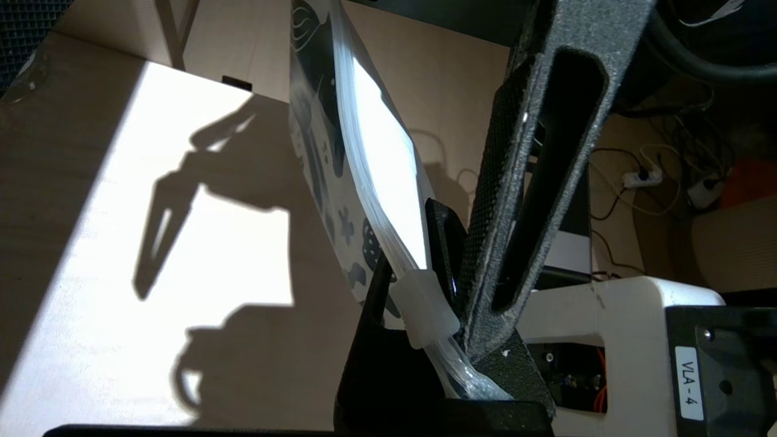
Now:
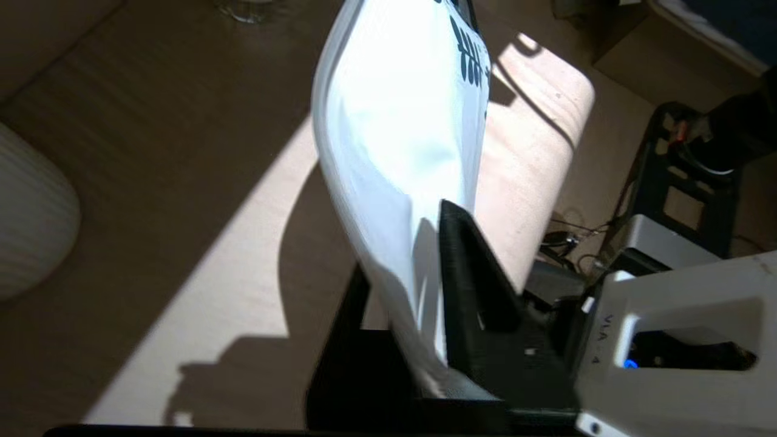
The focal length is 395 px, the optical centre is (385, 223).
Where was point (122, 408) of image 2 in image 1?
out of view
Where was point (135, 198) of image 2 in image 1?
out of view
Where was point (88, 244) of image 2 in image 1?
out of view
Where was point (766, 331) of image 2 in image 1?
[611, 378]
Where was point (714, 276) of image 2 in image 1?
[566, 305]
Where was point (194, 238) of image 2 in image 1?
out of view
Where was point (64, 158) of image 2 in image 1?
out of view
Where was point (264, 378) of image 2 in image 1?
out of view
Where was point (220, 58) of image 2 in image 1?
out of view
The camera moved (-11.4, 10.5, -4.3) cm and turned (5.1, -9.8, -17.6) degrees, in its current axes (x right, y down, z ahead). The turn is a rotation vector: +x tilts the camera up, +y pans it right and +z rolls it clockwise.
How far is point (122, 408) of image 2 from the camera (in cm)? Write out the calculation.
In image 1: out of view, so can't triangulate
Depth ≈ 20.5 cm
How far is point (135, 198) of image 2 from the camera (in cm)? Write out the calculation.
In image 1: out of view, so can't triangulate
Depth ≈ 24.1 cm
